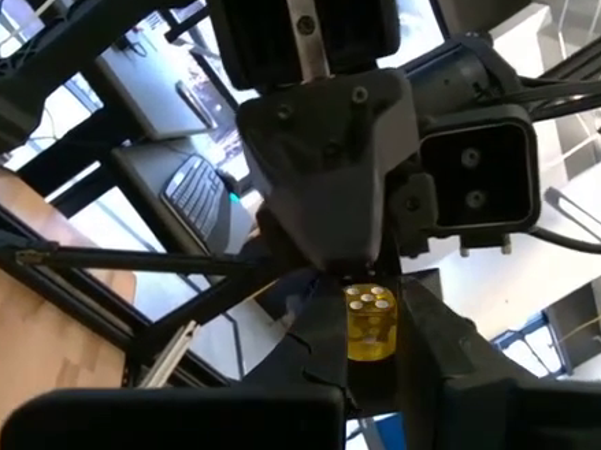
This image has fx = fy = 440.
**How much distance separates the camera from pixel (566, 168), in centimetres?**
~405.1 centimetres

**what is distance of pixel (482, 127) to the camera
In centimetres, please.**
~22.7 centimetres

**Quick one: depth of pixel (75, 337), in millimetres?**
~765 millimetres

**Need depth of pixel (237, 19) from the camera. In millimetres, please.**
~190 millimetres

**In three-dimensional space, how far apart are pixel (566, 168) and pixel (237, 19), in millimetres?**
~4628 millimetres

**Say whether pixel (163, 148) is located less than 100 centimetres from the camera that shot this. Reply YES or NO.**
NO

